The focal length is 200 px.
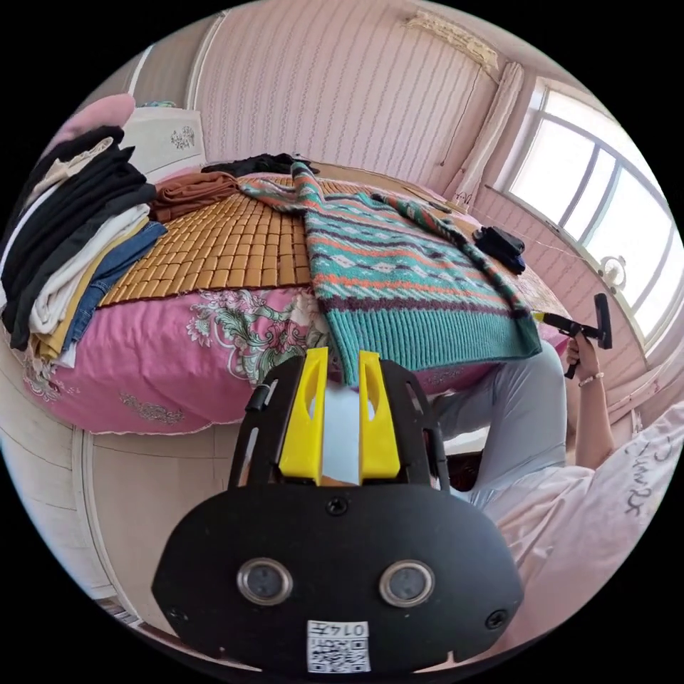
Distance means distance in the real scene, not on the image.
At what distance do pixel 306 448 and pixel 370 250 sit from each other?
35.9 centimetres

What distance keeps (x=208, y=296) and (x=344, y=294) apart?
18.9 centimetres

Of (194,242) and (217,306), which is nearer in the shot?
(217,306)

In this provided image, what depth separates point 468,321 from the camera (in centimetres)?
29.8

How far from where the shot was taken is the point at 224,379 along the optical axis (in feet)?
0.760

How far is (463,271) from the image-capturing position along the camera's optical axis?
1.278 feet

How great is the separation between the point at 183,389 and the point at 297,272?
0.807ft

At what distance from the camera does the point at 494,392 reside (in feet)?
1.503

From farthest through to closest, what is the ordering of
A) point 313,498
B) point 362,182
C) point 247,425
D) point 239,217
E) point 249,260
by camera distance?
point 362,182 > point 239,217 > point 249,260 > point 247,425 > point 313,498

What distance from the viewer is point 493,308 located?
1.107ft

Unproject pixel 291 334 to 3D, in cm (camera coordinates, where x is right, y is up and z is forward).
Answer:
(-6.4, 1.8, 24.5)

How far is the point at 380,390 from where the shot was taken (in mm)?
91

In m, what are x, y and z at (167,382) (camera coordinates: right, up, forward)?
(-0.241, -0.045, 0.209)

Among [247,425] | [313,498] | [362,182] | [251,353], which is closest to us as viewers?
[313,498]

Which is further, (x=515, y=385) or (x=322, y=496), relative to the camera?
(x=515, y=385)

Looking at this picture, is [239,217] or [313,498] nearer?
[313,498]

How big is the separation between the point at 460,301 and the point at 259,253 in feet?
1.182

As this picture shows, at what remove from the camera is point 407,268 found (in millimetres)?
321

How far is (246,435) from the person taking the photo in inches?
2.73

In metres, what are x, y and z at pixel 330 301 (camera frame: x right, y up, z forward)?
(-0.015, 0.058, 0.239)

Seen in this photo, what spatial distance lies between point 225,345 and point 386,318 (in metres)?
0.205

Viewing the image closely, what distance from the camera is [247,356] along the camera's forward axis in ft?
0.750

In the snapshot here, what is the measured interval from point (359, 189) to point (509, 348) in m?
0.938
